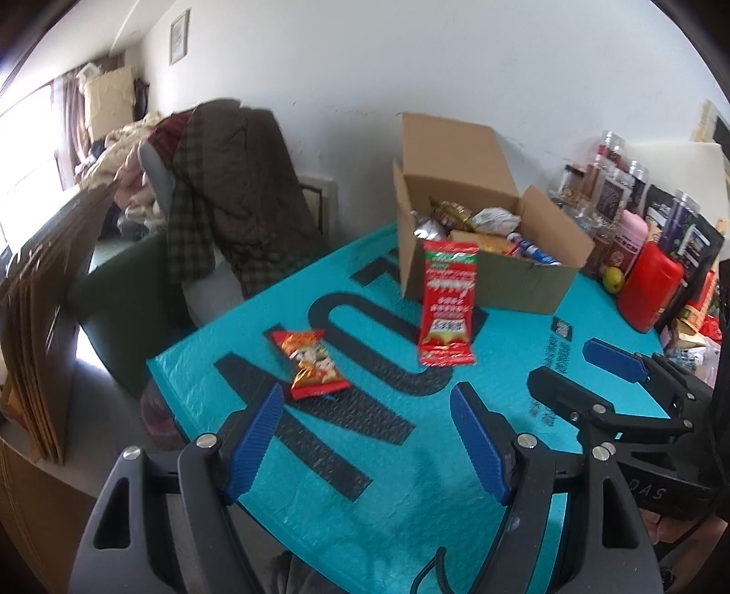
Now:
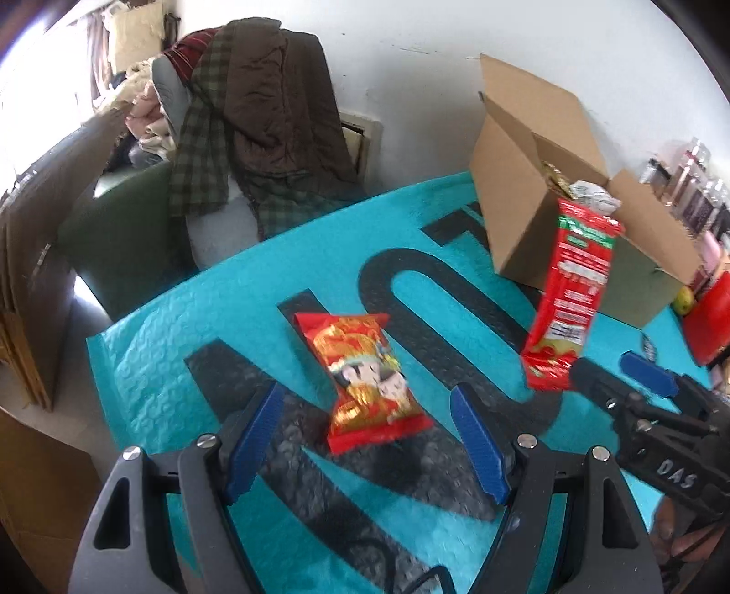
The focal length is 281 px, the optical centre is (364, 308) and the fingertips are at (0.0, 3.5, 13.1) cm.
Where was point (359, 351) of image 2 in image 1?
[305, 345]
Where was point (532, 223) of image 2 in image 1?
[414, 259]
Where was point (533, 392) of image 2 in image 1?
[426, 367]
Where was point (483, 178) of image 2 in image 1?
[399, 229]
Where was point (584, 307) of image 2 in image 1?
[458, 306]
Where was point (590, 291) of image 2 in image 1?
[461, 295]
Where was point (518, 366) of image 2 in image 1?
[414, 353]
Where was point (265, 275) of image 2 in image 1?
[253, 318]
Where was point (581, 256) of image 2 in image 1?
[446, 274]
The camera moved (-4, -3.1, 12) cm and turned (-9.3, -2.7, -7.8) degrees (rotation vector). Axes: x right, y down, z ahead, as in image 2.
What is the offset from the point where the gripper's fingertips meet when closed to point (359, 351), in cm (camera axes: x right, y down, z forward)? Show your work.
In image 1: (305, 345)
Lens distortion: small
With the camera's turn undone = (305, 345) rotated by (9.3, 2.7, 7.8) degrees = (318, 292)
Parallax in y = 292 - 351 = -59 px
Pixels from centre = 292 - 308 = -16 px
Depth = (focal length * move down - pixels from centre * move ahead) / parallax = (281 * (-3.1) - (-16) * 12) / (-59) = (-871.1 - (-192)) / (-59) = -679.1 / (-59) = 11.5 cm
Right of the camera = (x - centre x) * depth / focal length = (359 - 364) * 11.5 / 281 = -0.2 cm
Down from the camera = (y - centre y) * depth / focal length = (351 - 308) * 11.5 / 281 = 1.8 cm
Offset = (right, down, depth) - fingertips = (-0.2, 1.8, 11.5) - (0.0, 3.5, 13.1) = (-0.2, -1.7, -1.6) cm
Is that point where the fingertips would close? no
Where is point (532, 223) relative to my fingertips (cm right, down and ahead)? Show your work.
In image 1: (414, 259)
Lens distortion: too large to triangulate
Depth by eye ≈ 16.5 cm
Right of the camera ≈ 11.9 cm
Down from the camera ≈ -6.0 cm
Offset = (right, down, depth) - fingertips = (11.9, -6.0, 16.5) - (0.0, 3.5, 13.1) = (11.9, -9.5, 3.4) cm
Is that point where the fingertips would close? no
